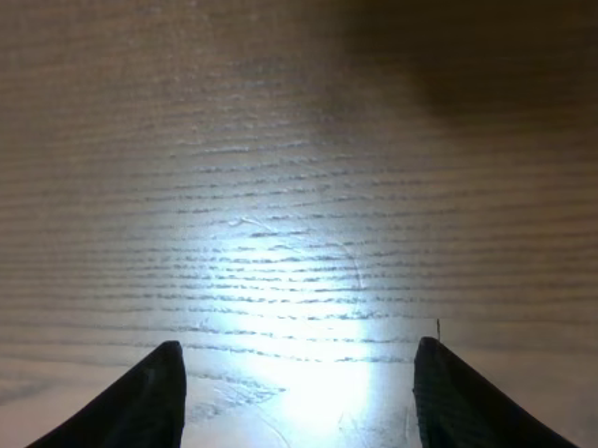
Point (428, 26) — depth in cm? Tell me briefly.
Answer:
The depth is 14.0 centimeters.
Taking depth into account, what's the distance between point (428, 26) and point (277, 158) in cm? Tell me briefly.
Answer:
approx 6.6 centimeters
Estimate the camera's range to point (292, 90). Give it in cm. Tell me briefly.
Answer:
Depth: 15.1 centimeters.
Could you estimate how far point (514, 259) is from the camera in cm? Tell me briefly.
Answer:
16.2 centimeters from the camera.
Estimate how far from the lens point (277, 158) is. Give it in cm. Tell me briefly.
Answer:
Point (277, 158) sits about 15.9 centimeters away.
